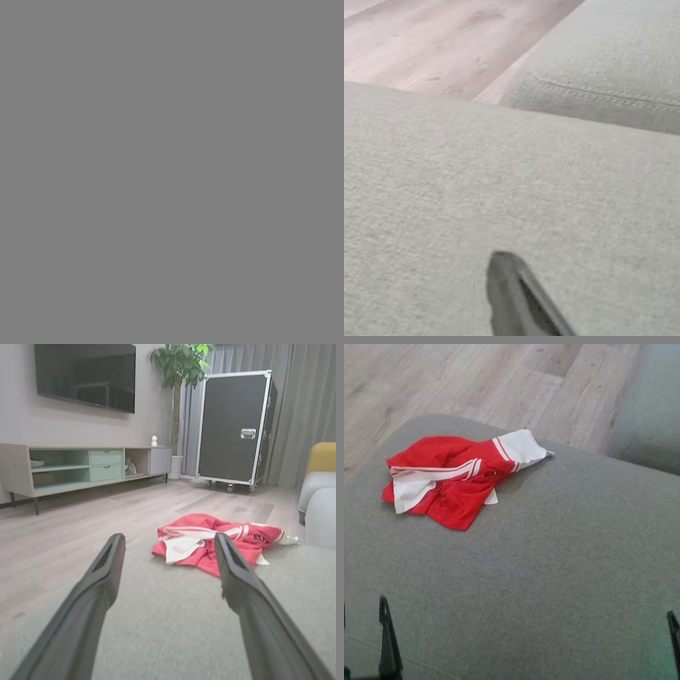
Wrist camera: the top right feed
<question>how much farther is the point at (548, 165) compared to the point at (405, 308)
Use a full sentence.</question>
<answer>The point at (548, 165) sits deeper in the scene than the point at (405, 308), by 12.0 cm.</answer>
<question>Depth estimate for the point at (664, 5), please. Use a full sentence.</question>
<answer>In camera coordinates, the point at (664, 5) has a depth of 75.0 cm.</answer>
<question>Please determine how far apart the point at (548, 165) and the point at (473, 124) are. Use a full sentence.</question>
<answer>In the real scene, the point at (548, 165) and the point at (473, 124) are separated by 8.0 cm, point to point.</answer>
